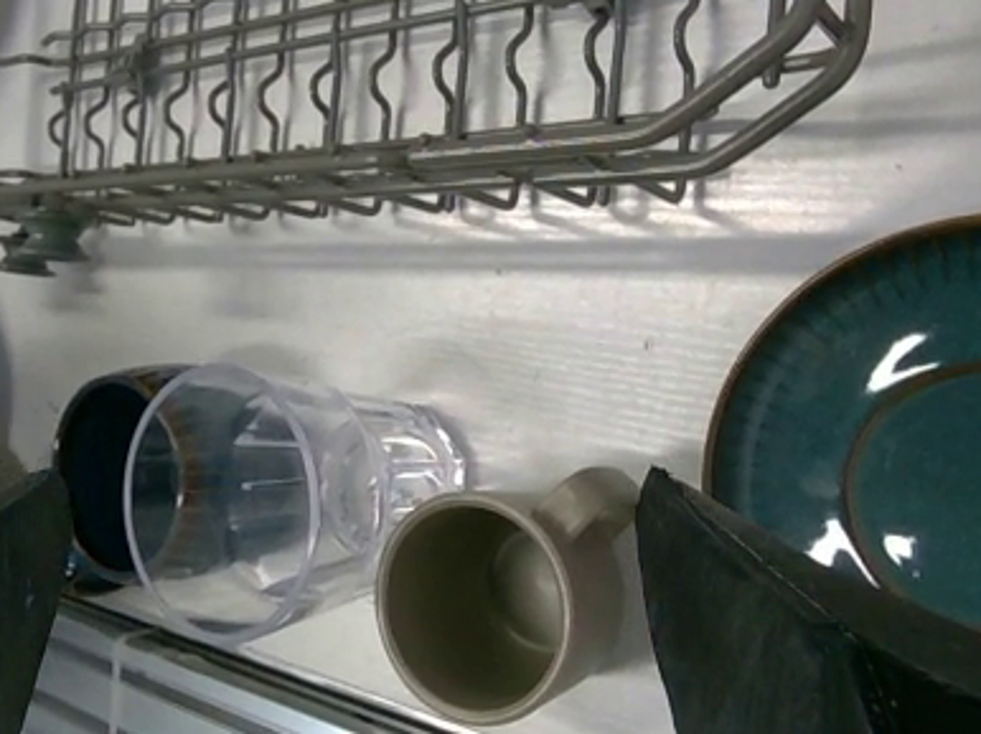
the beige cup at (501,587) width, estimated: 74 mm.
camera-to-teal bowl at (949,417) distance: 255 mm.
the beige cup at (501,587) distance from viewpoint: 329 mm.
